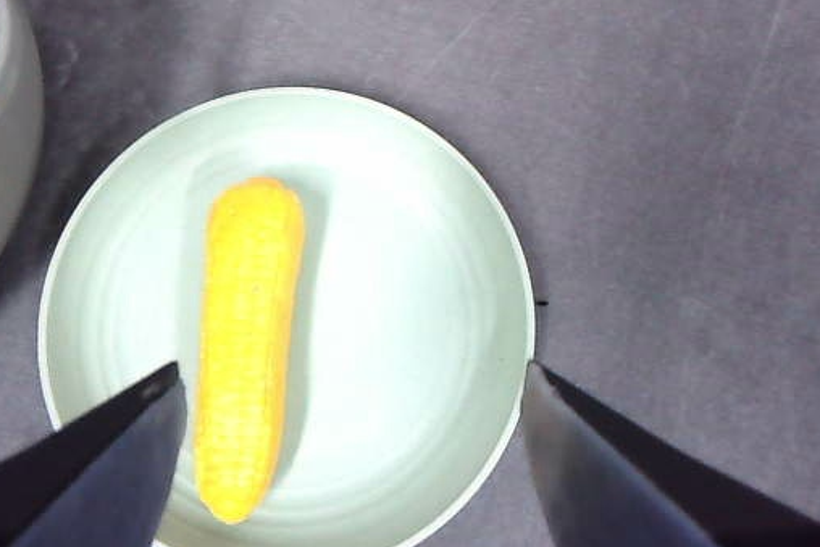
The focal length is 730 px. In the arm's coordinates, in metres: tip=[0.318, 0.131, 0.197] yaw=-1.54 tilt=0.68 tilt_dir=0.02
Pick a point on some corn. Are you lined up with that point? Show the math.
Corn: pixel (254, 233)
Going straight down, the gripper lands at: (345, 430)
Error right in the picture ≈ -0.038 m
Error up in the picture ≈ 0.073 m
Picture right, in the arm's axes = (cos(yaw), sin(yaw)) = (cos(-1.54), sin(-1.54)) = (0.031, -1.000)
Picture up, in the arm's axes = (-sin(yaw), cos(yaw)) = (1.000, 0.031)
Move = error right × picture right + error up × picture up = -0.038 × (0.031, -1.000) + 0.073 × (1.000, 0.031) = (0.072, 0.040) m
Target = tip + move = (0.318, 0.131) + (0.072, 0.040) = (0.390, 0.171) m
Length of the move = √(0.072² + 0.040²) = 0.082 m
Lined up (within 0.02 m)? 0.082 ≥ 0.02, so no
